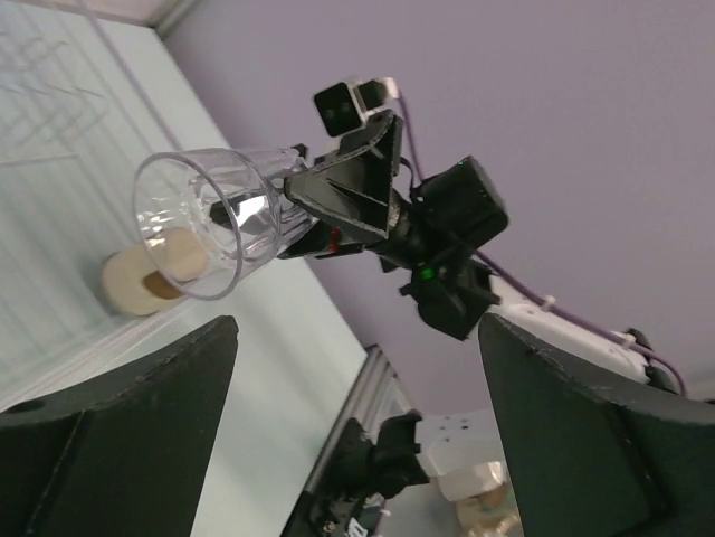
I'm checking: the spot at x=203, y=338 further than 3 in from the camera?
yes
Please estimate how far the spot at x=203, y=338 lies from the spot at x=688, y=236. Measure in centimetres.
81.0 cm
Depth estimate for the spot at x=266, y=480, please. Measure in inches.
That's 20.8 in.
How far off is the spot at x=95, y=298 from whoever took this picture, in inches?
Close to 17.6 in.
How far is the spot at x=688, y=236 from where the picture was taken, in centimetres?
Somewhere near 69.2 cm.
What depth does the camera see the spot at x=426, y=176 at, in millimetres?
It's 764 mm away.
